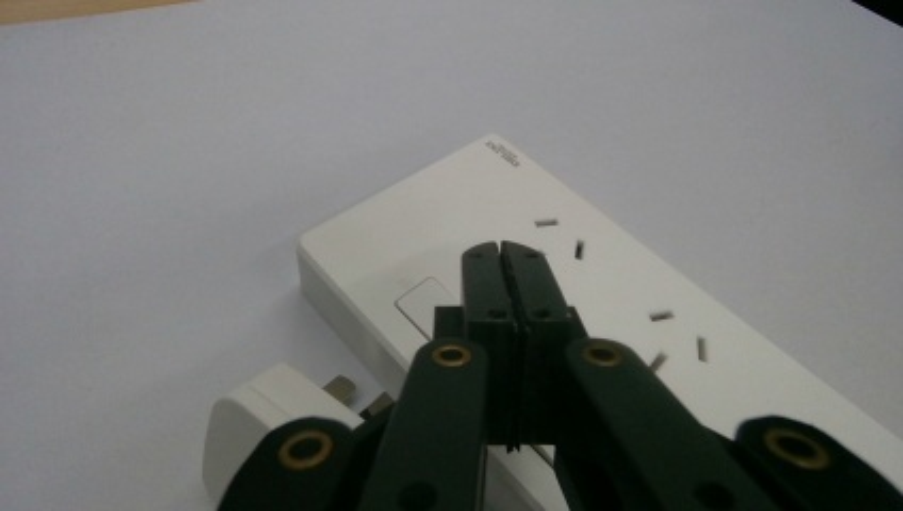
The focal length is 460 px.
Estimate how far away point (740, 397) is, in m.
0.121
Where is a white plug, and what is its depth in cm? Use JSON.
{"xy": [256, 422], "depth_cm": 8.8}
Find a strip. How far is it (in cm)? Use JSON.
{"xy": [608, 277], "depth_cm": 13.8}
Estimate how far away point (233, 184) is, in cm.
16.9
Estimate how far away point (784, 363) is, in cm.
13.0
